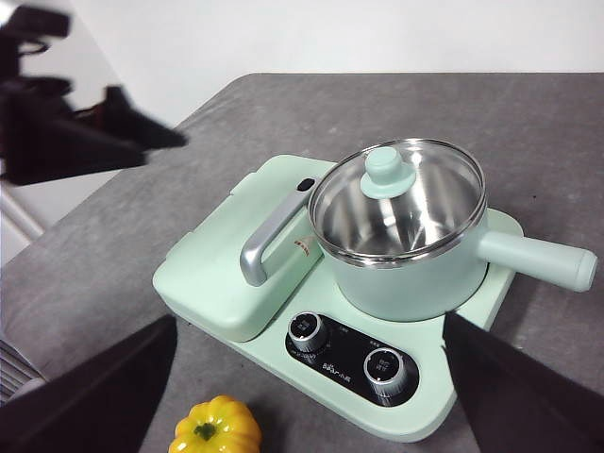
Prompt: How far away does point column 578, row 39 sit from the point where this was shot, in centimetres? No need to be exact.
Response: About 64 cm.

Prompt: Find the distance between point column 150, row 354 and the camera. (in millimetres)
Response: About 104 mm.

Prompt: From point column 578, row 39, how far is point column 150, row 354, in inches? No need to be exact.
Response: About 30 in.

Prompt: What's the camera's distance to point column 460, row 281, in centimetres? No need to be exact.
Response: About 37 cm.

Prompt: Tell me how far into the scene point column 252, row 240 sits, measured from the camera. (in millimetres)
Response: About 432 mm.

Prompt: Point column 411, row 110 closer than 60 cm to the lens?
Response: Nope.

